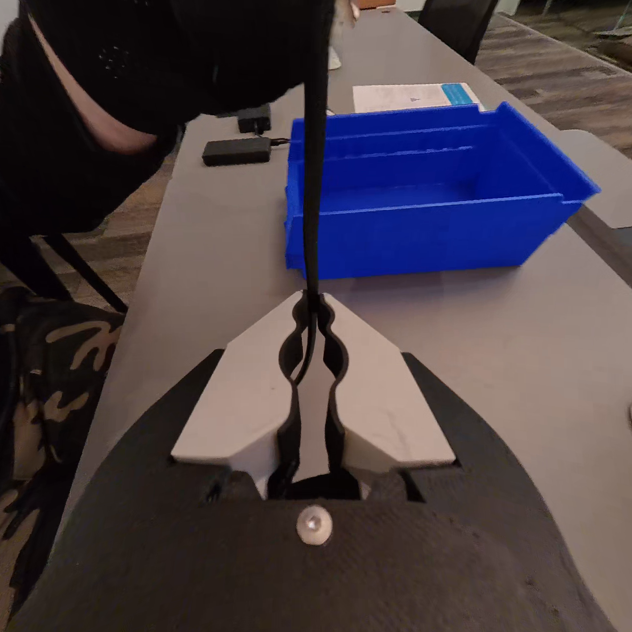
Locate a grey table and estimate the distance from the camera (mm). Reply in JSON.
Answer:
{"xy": [455, 353], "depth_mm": 293}

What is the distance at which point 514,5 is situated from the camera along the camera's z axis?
3599mm

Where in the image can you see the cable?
(314, 183)

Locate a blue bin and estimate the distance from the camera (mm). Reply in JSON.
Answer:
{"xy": [436, 233], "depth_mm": 302}

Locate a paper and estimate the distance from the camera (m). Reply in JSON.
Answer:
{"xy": [410, 95], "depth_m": 0.724}

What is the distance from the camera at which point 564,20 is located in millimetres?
3357

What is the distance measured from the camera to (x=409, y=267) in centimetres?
35.0

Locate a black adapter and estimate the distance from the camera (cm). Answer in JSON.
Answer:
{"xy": [236, 152], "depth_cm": 55.6}

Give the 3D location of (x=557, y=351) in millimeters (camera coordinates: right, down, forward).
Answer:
(239, 36, 289)

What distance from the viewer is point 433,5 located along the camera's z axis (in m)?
1.240

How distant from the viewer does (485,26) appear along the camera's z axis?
103.6 cm

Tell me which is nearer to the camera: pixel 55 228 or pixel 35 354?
pixel 55 228

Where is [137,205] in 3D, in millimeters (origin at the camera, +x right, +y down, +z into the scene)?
(-1068, -656, 1763)

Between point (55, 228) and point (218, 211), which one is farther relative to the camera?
point (218, 211)

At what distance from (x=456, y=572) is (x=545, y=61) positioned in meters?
4.038

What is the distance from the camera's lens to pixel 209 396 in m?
0.077

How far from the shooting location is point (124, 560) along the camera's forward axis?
44mm

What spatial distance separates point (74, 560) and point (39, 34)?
212mm

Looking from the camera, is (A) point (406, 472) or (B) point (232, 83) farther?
(B) point (232, 83)

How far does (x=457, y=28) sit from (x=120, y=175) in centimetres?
147.9

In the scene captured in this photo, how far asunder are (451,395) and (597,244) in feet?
1.466

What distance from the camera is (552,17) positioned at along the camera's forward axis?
3.464m
